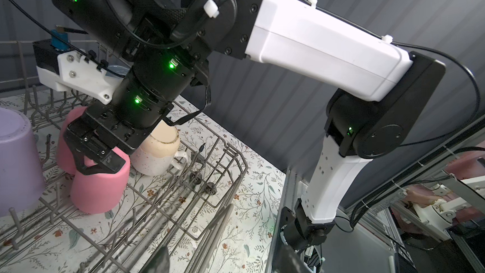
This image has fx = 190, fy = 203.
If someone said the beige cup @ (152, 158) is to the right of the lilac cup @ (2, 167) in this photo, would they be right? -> yes
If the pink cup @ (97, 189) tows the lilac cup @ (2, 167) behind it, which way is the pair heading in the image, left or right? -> right
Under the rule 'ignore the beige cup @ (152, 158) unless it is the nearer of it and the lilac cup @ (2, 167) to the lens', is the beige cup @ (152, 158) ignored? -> yes
